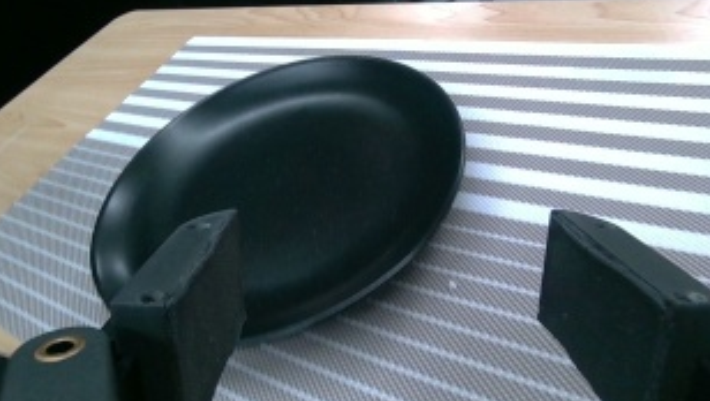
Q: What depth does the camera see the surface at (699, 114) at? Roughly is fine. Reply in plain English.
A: Around 0.25 meters.
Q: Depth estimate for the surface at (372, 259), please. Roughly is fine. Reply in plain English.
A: Roughly 0.24 meters.
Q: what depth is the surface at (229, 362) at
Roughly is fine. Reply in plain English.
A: Approximately 0.23 meters.
